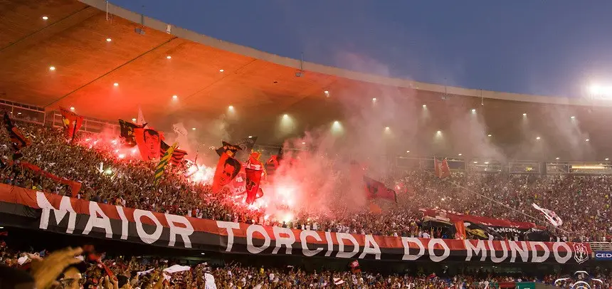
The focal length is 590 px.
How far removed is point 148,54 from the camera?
25.3m

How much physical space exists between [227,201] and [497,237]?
14.9 metres

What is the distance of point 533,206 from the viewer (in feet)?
123

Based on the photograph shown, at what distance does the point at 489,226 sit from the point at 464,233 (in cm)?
254

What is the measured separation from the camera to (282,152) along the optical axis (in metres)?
39.2

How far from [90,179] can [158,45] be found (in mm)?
6278

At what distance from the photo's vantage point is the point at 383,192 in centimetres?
3303

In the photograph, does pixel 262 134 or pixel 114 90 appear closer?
pixel 114 90

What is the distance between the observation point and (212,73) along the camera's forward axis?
2822 centimetres

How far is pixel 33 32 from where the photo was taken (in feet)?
73.2

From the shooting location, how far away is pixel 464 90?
1323 inches

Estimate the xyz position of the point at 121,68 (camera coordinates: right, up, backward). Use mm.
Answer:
(-8316, 3413, -26578)

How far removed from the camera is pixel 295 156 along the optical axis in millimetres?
38438

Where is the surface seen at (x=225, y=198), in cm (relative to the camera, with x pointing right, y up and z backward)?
(-387, -261, -2825)

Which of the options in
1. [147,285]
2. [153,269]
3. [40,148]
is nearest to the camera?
[147,285]

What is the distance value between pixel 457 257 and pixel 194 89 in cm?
1579

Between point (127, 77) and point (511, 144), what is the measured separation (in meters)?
29.6

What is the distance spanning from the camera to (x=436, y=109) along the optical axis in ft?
120

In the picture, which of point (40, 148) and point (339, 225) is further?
point (339, 225)

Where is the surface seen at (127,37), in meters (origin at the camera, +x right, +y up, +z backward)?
(-7.11, 4.25, -23.44)

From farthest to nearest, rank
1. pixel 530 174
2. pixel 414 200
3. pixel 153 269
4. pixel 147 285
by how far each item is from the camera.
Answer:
pixel 530 174, pixel 414 200, pixel 153 269, pixel 147 285

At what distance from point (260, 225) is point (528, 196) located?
907 inches
